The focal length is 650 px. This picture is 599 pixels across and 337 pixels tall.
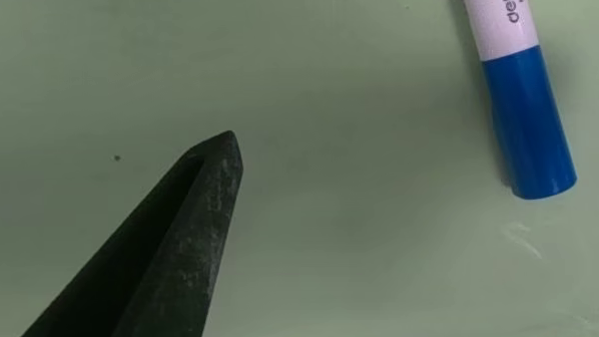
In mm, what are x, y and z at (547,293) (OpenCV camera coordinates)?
(73, 37, 179)

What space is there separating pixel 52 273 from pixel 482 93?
0.431ft

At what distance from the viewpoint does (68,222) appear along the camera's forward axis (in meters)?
0.195

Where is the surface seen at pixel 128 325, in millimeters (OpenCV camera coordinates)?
(-20, 19, 82)

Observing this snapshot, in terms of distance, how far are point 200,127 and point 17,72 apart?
0.050 m

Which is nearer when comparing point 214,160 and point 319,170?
point 214,160

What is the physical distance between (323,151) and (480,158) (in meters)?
0.044

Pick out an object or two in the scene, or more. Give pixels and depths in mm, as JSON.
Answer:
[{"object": "green tray", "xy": [89, 11], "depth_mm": 183}, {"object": "blue cap", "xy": [526, 125], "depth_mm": 158}]

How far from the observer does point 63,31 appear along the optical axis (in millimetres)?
186

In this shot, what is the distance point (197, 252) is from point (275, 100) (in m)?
0.083

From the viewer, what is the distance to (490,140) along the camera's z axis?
0.570ft

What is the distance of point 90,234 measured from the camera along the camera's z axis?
195 mm

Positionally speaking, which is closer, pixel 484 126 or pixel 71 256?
pixel 484 126

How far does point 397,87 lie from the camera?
0.175 m

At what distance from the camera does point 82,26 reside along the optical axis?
185mm

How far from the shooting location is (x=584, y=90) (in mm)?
167

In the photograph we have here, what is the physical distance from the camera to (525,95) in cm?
15.6

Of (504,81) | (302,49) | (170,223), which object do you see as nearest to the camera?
(170,223)
